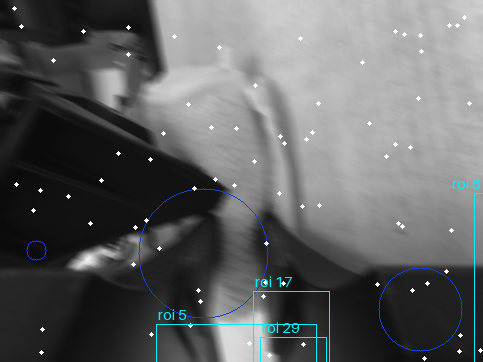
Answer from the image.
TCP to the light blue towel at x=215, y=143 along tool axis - 1 cm
